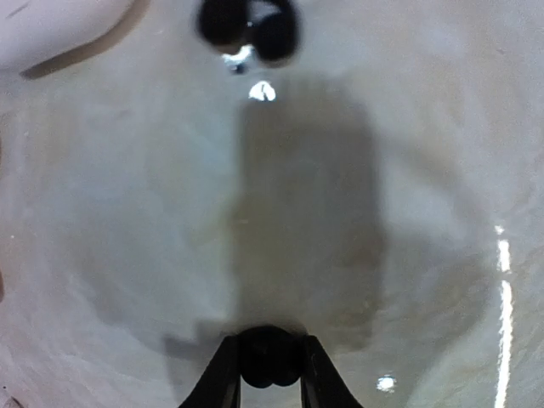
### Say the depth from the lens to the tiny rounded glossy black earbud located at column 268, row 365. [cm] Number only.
8.6

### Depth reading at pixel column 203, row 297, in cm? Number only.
9.1

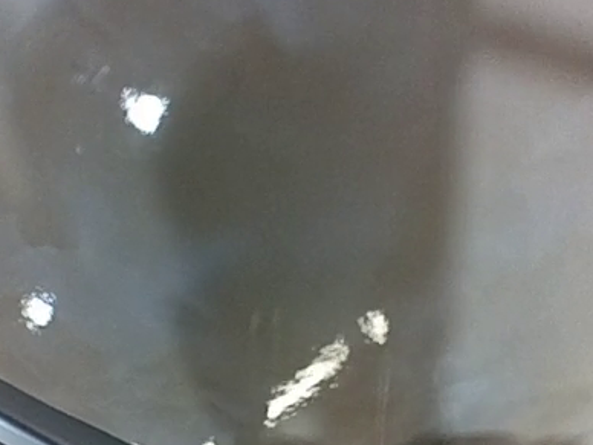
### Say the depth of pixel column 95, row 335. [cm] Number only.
6.4

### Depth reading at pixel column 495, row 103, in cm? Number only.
4.5

